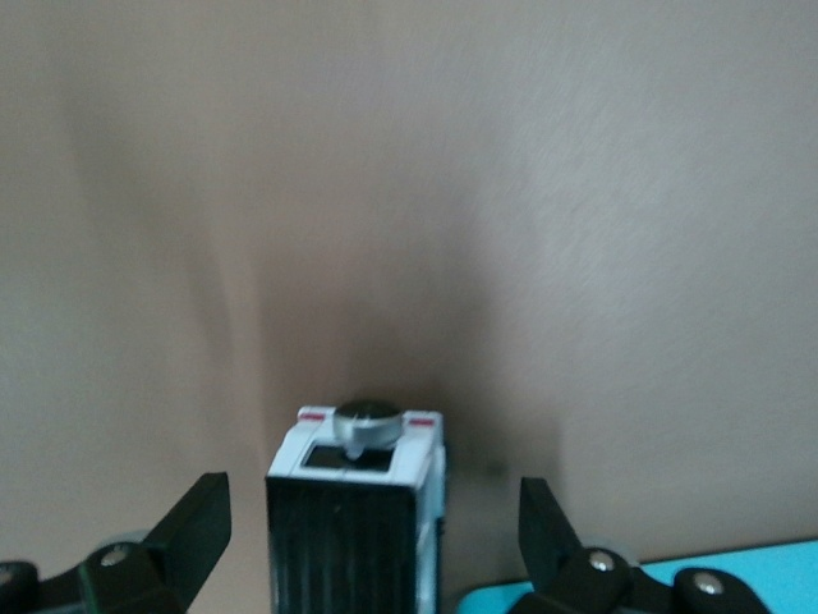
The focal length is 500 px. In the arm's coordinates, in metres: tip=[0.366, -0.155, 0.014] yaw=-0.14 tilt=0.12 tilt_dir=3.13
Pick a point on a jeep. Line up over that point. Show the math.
Jeep: pixel (357, 511)
Where the gripper would land: (379, 489)
Error right in the image ≈ 0.002 m
Error up in the image ≈ 0.014 m (as if seen from straight overhead; perspective puts the point's pixel below the landing spot)
Image right, in the arm's axes = (cos(yaw), sin(yaw)) = (cos(-0.14), sin(-0.14)) = (0.990, -0.140)
Image up, in the arm's axes = (-sin(yaw), cos(yaw)) = (0.140, 0.990)
Move = error right · image right + error up · image up = 0.002 · (0.990, -0.140) + 0.014 · (0.140, 0.990) = (0.004, 0.014) m
New position = tip + move = (0.366, -0.155) + (0.004, 0.014) = (0.370, -0.141) m
Length of the move = √(0.004² + 0.014²) = 0.015 m
Lined up to begin with (within 0.02 m)? 0.015 < 0.02, so yes
